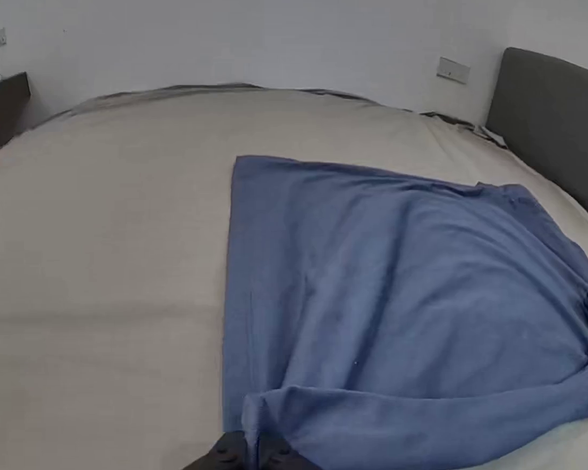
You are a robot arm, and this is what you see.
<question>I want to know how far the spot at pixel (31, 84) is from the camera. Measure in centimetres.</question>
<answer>105.1 cm</answer>
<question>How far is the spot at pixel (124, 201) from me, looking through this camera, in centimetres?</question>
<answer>37.1 cm</answer>
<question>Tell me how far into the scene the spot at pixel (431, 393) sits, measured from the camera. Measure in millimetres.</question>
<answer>190 mm</answer>
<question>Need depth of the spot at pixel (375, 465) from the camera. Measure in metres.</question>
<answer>0.124 m</answer>
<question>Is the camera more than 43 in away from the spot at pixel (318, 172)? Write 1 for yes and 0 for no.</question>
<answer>0</answer>
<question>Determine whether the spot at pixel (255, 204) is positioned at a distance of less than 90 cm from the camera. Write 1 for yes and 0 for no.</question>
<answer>1</answer>
